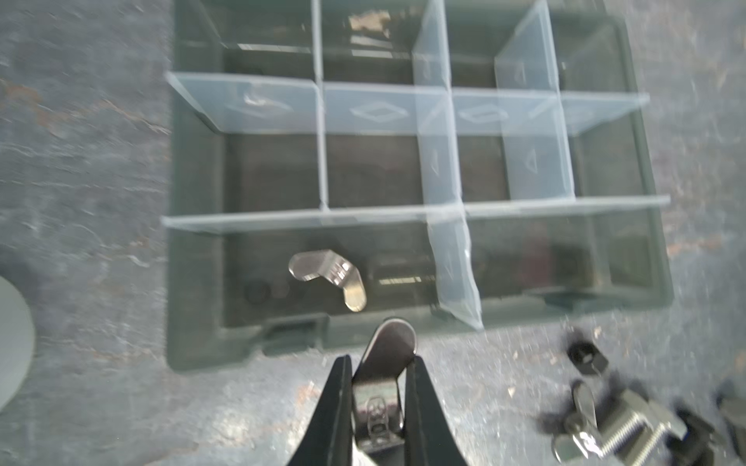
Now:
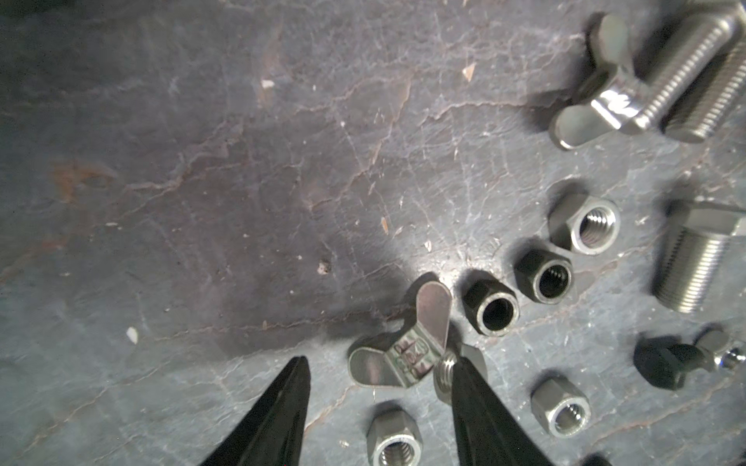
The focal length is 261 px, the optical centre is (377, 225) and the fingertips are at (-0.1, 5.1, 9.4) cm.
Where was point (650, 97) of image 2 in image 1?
[603, 443]
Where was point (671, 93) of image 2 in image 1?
[613, 444]
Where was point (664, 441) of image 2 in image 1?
out of view
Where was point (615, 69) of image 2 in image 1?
[585, 421]
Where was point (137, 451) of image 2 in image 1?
out of view
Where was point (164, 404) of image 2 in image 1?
out of view
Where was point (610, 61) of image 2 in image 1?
[583, 414]
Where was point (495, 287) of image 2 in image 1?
out of view
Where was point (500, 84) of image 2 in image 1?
[526, 402]
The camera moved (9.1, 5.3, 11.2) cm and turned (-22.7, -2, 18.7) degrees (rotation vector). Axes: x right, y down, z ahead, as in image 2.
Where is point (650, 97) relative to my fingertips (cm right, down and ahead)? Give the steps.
Same point in image 1: (603, 443)
Lens distortion: small, but non-square pixels can throw off triangulation
Depth ~ 10.4 cm
Right of the camera ~ 10.9 cm
Down from the camera ~ -4.8 cm
Offset = (right, down, depth) - fingertips = (10.9, -4.8, 10.4) - (-0.1, 5.1, 9.4) = (11.0, -9.9, 1.0) cm
Would the fingertips close on that exact spot? no
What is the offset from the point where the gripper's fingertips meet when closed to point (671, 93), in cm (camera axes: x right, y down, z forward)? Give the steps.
Same point in image 1: (613, 444)
Lens distortion: small, but non-square pixels can throw off triangulation
Depth ~ 10.4 cm
Right of the camera ~ 11.8 cm
Down from the camera ~ -5.0 cm
Offset = (right, down, depth) - fingertips = (11.8, -5.0, 10.4) - (-0.1, 5.1, 9.4) = (11.9, -10.1, 1.0) cm
Would the fingertips close on that exact spot? no
